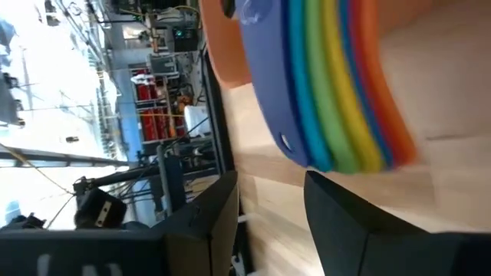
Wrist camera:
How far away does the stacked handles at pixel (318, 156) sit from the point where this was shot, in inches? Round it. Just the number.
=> 4
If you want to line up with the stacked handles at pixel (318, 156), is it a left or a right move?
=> right
